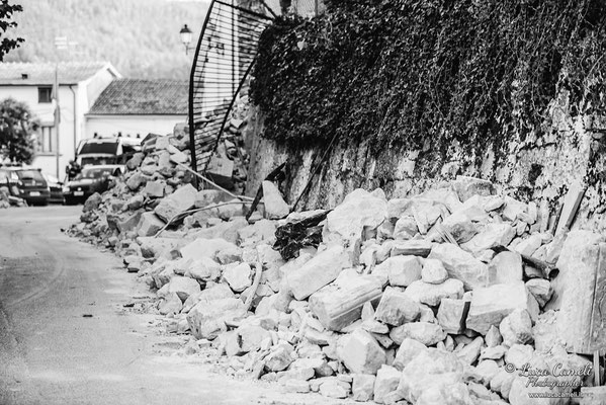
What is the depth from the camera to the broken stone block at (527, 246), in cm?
853.1
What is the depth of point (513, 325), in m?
7.62
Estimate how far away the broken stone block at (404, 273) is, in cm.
851.6
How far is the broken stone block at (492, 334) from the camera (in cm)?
773.4
